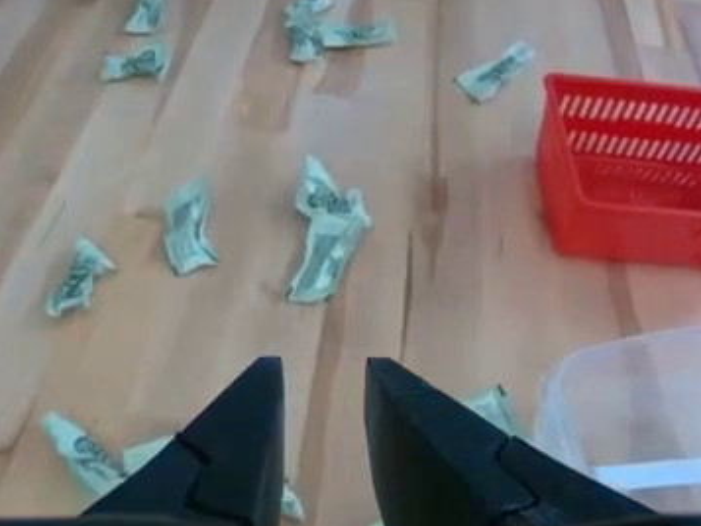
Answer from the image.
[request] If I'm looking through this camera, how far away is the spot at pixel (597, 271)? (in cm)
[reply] 39.9 cm
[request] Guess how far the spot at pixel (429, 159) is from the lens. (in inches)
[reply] 17.2 in
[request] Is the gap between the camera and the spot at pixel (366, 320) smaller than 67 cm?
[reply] yes
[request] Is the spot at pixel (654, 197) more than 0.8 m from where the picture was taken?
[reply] no
